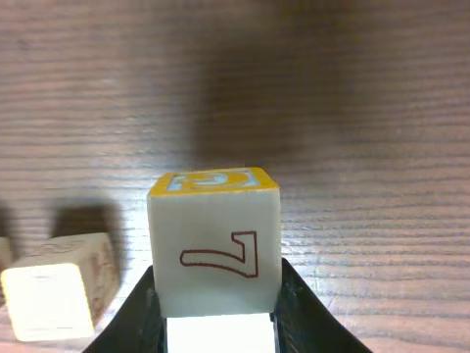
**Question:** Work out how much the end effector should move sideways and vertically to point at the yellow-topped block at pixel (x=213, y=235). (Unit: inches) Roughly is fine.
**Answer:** right by 0 inches; up by 1 inch

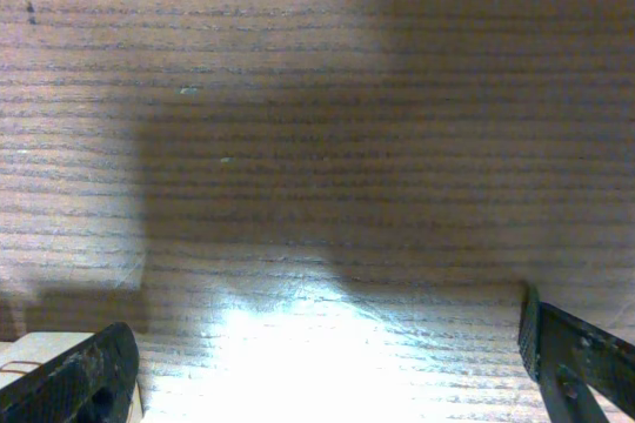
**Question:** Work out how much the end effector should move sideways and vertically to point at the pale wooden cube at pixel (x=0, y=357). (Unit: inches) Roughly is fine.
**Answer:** left by 3 inches; down by 0 inches

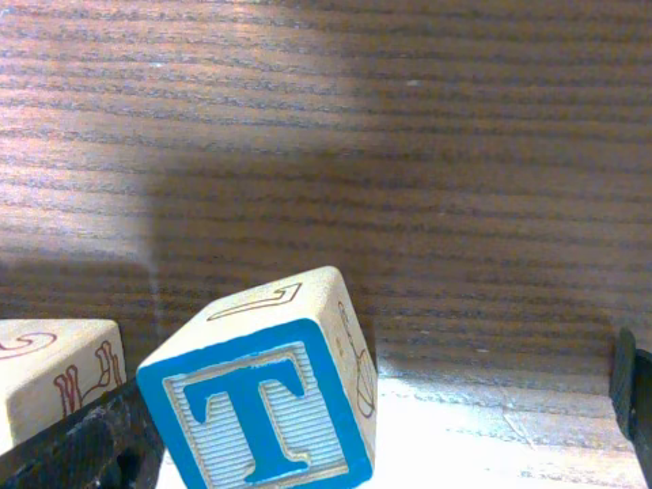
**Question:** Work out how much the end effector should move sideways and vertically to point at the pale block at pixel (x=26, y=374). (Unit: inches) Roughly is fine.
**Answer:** left by 2 inches; up by 1 inch

